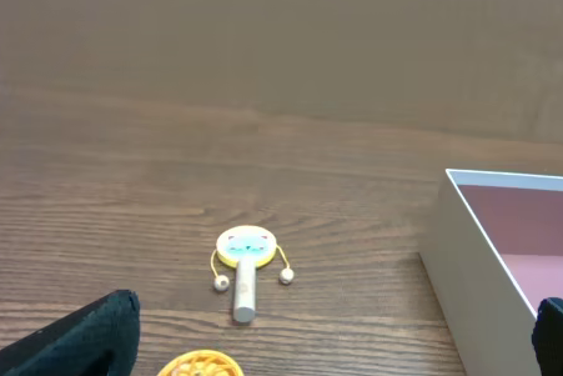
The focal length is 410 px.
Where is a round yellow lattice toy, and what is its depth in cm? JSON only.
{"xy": [204, 371], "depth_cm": 22.7}
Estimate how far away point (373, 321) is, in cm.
30.6
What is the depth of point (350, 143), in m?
0.560
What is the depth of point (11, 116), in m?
0.495
